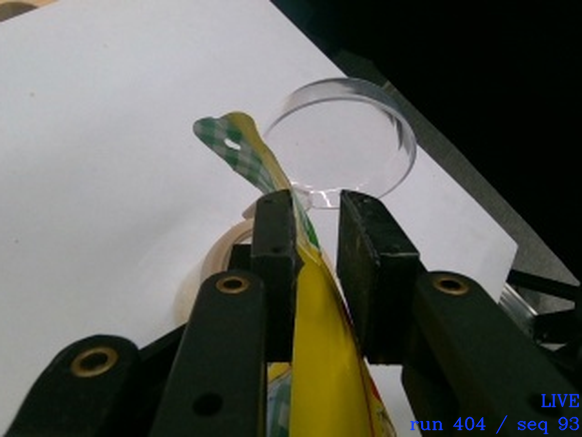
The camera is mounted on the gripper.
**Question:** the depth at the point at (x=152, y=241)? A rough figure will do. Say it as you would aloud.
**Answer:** Twenty-nine centimetres.

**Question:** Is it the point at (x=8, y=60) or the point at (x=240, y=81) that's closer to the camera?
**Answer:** The point at (x=8, y=60).

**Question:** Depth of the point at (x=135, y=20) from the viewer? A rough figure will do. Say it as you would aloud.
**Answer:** Thirty-six centimetres.

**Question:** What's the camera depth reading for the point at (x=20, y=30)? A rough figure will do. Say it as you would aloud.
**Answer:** Thirty-one centimetres.

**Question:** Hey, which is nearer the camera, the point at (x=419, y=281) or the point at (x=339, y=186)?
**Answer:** The point at (x=419, y=281).

